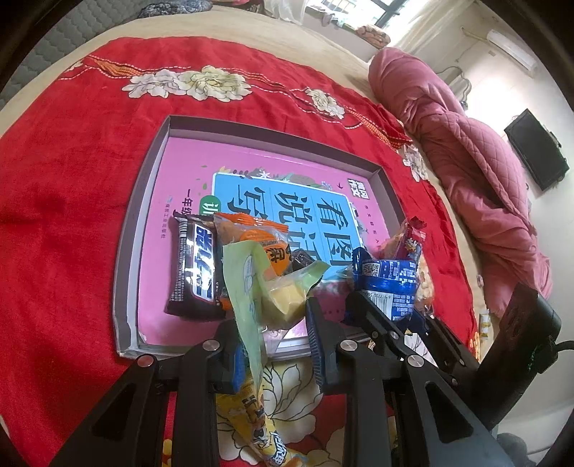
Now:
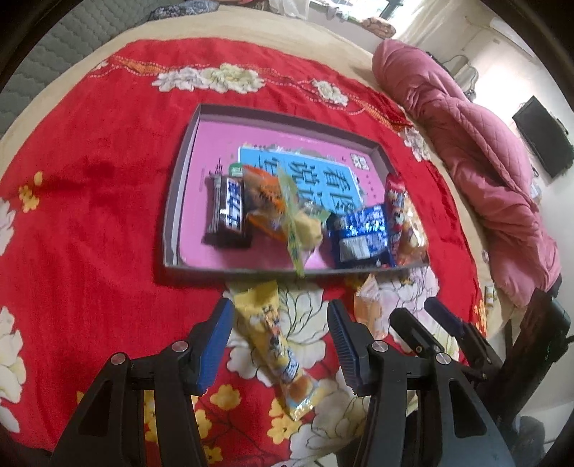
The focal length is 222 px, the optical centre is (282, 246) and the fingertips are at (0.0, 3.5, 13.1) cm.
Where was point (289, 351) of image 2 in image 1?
[275, 437]
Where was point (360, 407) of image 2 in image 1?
out of view
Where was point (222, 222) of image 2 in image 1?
[188, 288]
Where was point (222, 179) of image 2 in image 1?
[189, 224]
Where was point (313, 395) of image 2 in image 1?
out of view
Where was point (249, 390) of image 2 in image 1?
out of view
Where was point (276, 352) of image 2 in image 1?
[261, 443]
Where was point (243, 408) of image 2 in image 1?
out of view
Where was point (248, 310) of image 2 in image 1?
[227, 403]
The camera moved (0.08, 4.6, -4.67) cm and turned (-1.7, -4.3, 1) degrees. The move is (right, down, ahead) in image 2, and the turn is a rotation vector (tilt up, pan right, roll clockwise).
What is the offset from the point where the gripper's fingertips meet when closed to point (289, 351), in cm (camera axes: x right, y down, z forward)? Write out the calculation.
Same point in image 1: (275, 437)
Lens distortion: too large to triangulate
Estimated depth ~ 16.0 cm
Right of the camera ~ 0.5 cm
Down from the camera ~ 8.3 cm
From the fingertips = (right, down, depth) - fingertips = (0.5, 8.3, 16.0) - (0.0, 3.5, 13.1) = (0.5, 4.8, 2.9) cm
Between the fingers? no
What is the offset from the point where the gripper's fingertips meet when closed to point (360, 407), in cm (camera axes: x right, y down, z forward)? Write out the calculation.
Same point in image 1: out of view, so can't triangulate
Estimated depth ~ 16.4 cm
Right of the camera ~ 7.6 cm
Down from the camera ~ 15.7 cm
From the fingertips = (right, down, depth) - fingertips = (7.6, 15.7, 16.4) - (0.0, 3.5, 13.1) = (7.6, 12.2, 3.3) cm
Between the fingers? no
